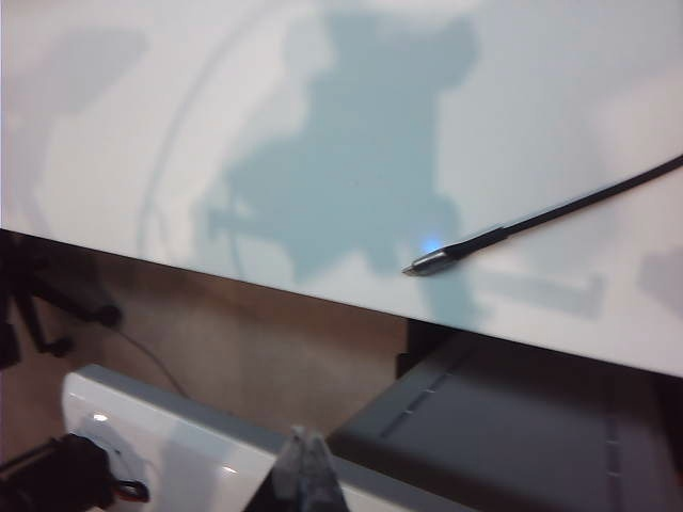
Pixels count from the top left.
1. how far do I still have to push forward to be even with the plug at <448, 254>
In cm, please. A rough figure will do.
About 12 centimeters
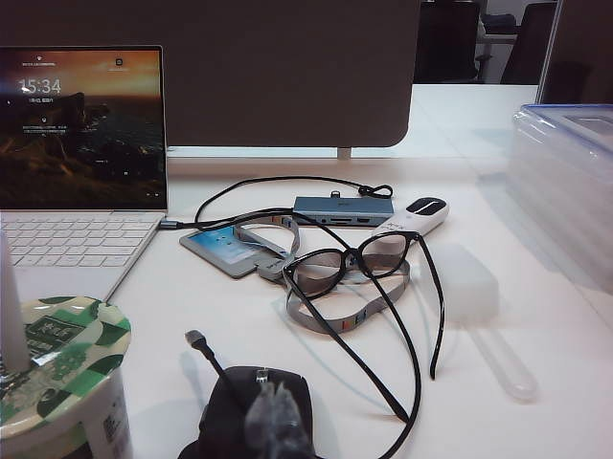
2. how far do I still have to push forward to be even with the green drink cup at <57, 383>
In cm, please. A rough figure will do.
About 6 centimeters
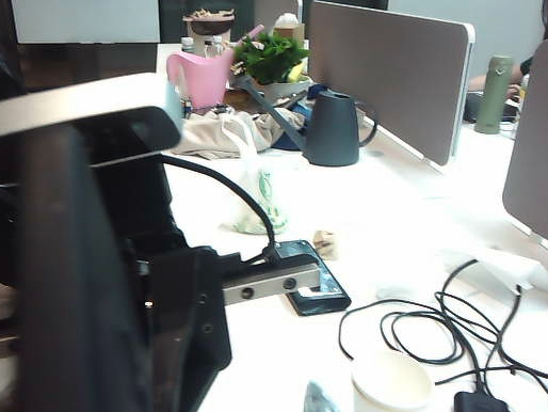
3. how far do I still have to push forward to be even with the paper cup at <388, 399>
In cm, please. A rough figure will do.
About 22 centimeters
